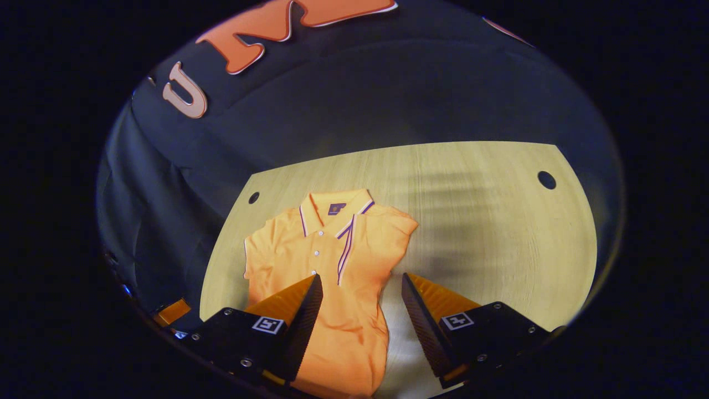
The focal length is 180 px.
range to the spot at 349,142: 0.43 metres
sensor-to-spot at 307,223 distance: 0.37 metres
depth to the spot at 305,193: 0.45 metres
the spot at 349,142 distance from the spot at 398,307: 0.42 metres
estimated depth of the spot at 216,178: 0.58 metres
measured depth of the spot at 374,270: 0.25 metres
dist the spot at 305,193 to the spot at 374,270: 0.29 metres
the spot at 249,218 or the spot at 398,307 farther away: the spot at 249,218
